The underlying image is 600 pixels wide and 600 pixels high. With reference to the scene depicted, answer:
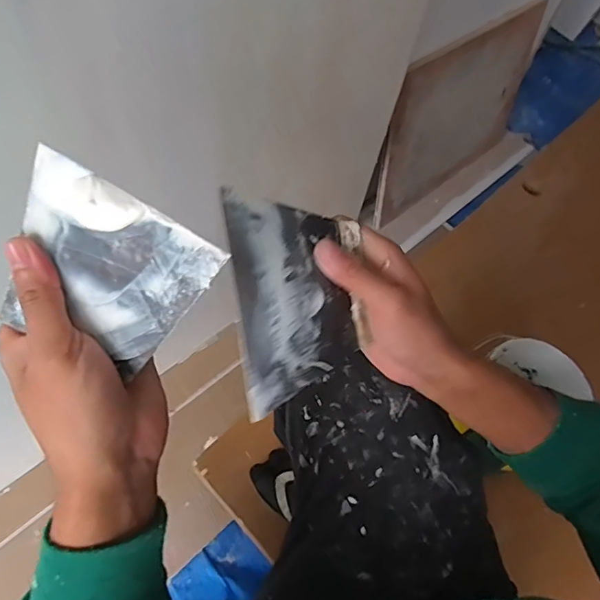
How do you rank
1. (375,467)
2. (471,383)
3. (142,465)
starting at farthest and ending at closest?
(375,467), (471,383), (142,465)

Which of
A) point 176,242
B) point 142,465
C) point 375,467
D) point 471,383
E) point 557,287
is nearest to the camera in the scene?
point 176,242

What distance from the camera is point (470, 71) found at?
1153 mm

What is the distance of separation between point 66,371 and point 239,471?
636mm

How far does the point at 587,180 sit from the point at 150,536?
1.45 meters

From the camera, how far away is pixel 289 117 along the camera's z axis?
2.275 feet

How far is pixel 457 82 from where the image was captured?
1.14m

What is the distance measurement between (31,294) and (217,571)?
0.74 metres

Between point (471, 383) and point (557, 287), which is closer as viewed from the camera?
point (471, 383)

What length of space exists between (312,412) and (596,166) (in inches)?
52.77

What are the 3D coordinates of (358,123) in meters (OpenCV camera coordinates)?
(0.106, -0.323, 0.873)

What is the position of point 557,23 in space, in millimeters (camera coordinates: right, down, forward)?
(1026, -1105, 1875)

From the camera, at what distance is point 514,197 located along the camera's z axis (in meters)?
1.24

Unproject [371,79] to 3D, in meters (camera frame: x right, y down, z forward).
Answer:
(0.119, -0.370, 0.796)

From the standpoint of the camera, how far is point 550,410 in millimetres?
384

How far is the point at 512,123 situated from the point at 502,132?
0.13 metres

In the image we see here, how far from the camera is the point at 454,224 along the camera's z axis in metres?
1.30

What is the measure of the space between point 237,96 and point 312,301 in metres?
0.37

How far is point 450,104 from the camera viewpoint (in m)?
1.17

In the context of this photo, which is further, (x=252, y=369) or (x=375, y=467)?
(x=375, y=467)

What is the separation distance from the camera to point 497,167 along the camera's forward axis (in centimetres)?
140.0

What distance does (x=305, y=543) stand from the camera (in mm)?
459
